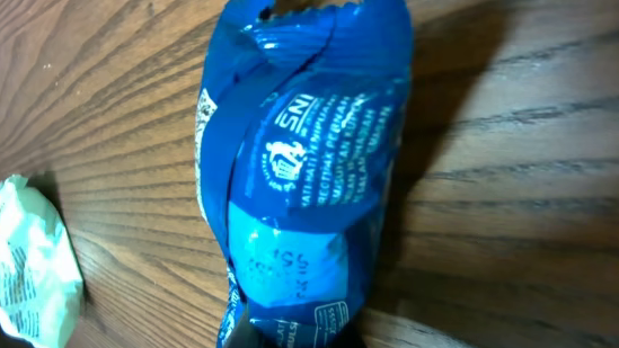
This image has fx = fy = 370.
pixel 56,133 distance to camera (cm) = 20.3
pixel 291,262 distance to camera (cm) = 6.2
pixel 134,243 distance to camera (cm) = 17.9
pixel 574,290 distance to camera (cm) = 6.9
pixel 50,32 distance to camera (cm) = 17.3
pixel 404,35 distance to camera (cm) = 6.2
